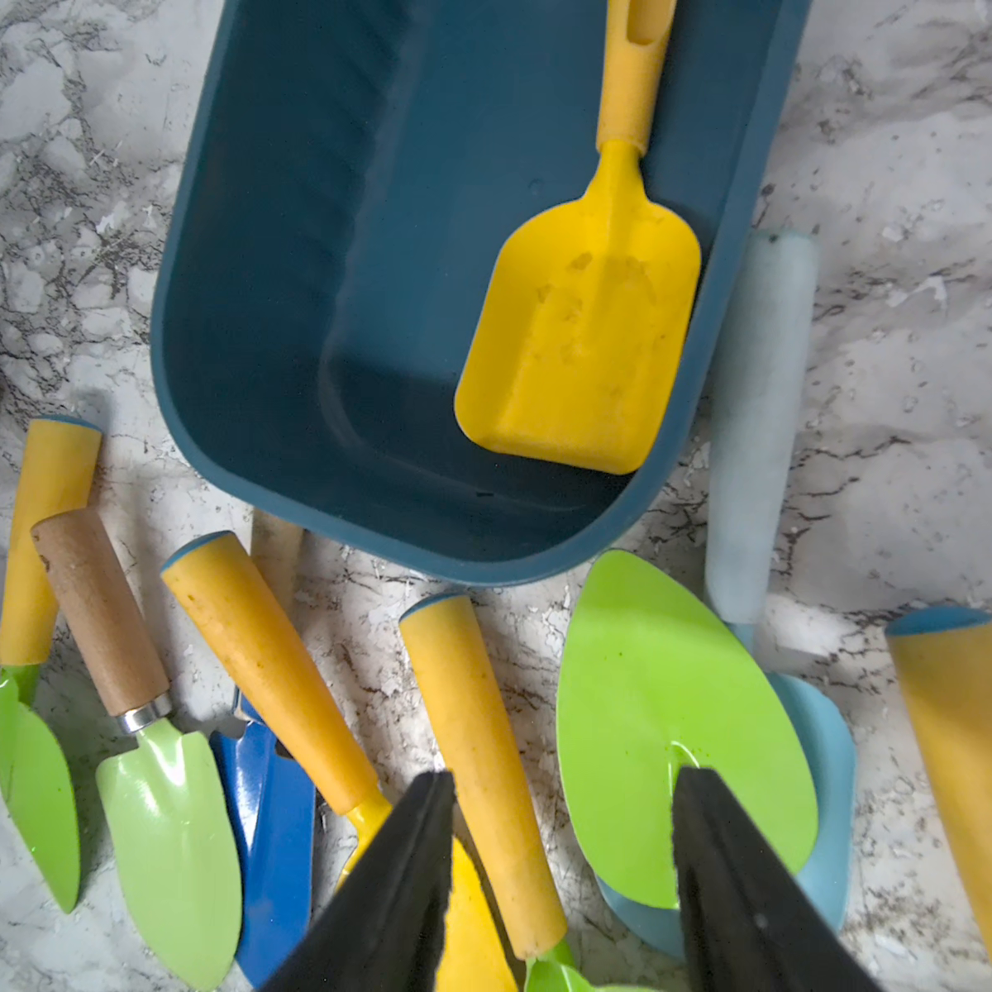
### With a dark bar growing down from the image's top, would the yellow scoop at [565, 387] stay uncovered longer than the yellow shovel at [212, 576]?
No.

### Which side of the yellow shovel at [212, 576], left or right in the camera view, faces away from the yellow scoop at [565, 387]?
Left.

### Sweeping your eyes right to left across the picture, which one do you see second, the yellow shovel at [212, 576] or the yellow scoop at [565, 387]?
The yellow shovel.

